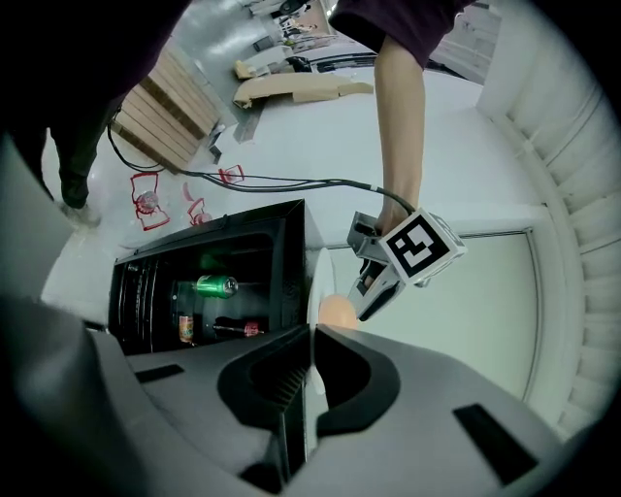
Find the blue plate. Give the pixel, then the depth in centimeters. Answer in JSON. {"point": null, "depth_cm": null}
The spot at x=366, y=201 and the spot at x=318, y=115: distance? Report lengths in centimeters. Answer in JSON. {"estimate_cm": 98.8}
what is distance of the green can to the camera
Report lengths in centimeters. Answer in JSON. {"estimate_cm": 32.1}
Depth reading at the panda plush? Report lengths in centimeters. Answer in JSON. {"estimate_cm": null}
